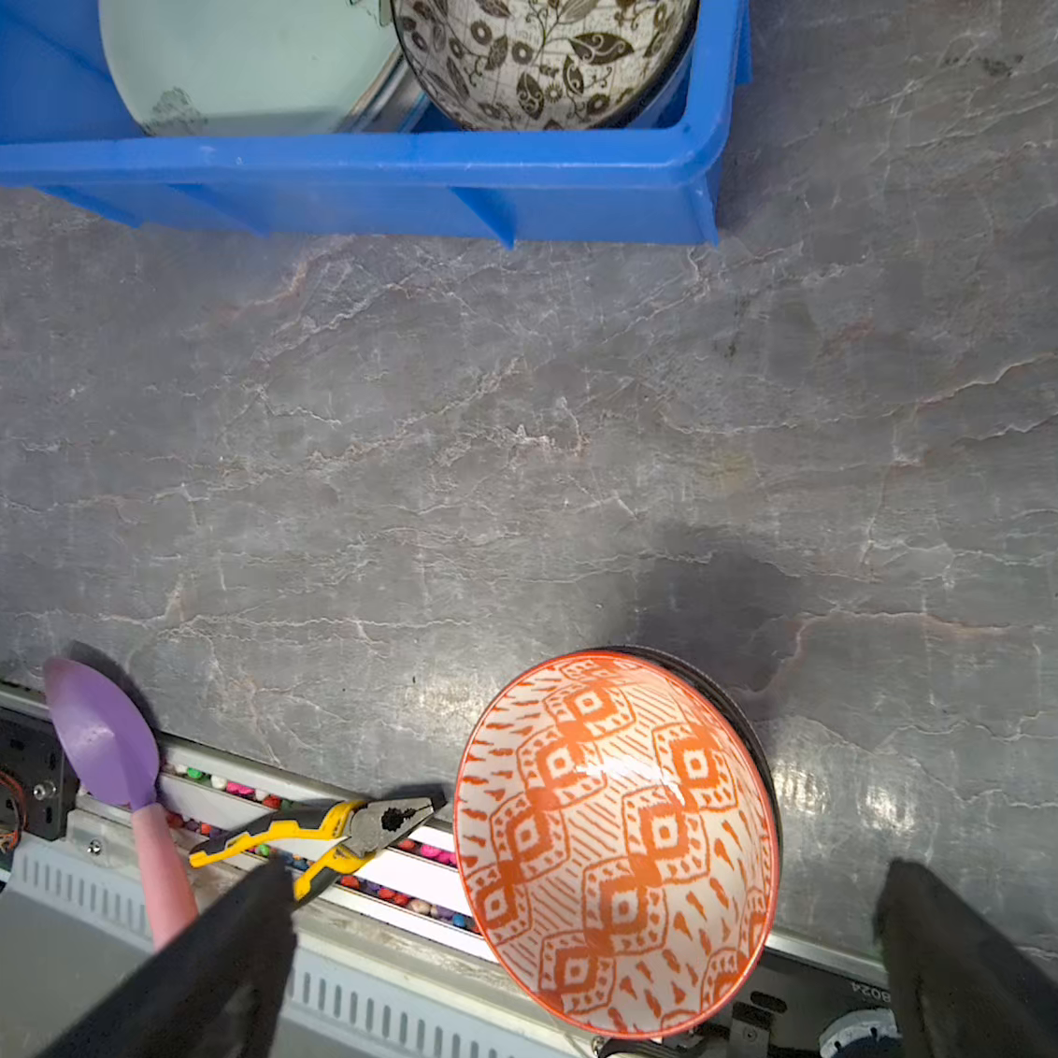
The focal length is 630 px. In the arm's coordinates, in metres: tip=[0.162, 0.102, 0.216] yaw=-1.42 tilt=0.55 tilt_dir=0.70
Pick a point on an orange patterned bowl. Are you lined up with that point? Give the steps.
Orange patterned bowl: at (616, 811)
Spot straight below the gripper: (687, 702)
Offset right in the picture ≈ -0.036 m
Offset up in the picture ≈ -0.055 m
Picture right, in the arm's axes = (cos(yaw), sin(yaw)) = (cos(-1.42), sin(-1.42)) = (0.150, -0.989)
Picture up, in the arm's axes = (-sin(yaw), cos(yaw)) = (0.989, 0.150)
Move = offset right * picture right + offset up * picture up = -0.036 * (0.150, -0.989) + (-0.055) * (0.989, 0.150) = (-0.060, 0.027) m
Goal = tip + move = (0.162, 0.102) + (-0.060, 0.027) = (0.102, 0.129) m
Distance to move = sqrt((-0.060)^2 + 0.027^2) = 0.066 m
Lined up (within 0.02 m)? 0.066 >= 0.02, so no
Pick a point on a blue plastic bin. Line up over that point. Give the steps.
Blue plastic bin: at (62, 91)
Spot straight below the gripper: (687, 702)
Offset right in the picture ≈ -0.325 m
Offset up in the picture ≈ 0.268 m
Picture right, in the arm's axes = (cos(yaw), sin(yaw)) = (cos(-1.42), sin(-1.42)) = (0.150, -0.989)
Picture up, in the arm's axes = (-sin(yaw), cos(yaw)) = (0.989, 0.150)
Move = offset right * picture right + offset up * picture up = -0.325 * (0.150, -0.989) + 0.268 * (0.989, 0.150) = (0.216, 0.362) m
Goal = tip + move = (0.162, 0.102) + (0.216, 0.362) = (0.378, 0.464) m
Distance to move = sqrt(0.216^2 + 0.362^2) = 0.422 m
Lined up to begin with (within 0.02 m)? 0.422 >= 0.02, so no
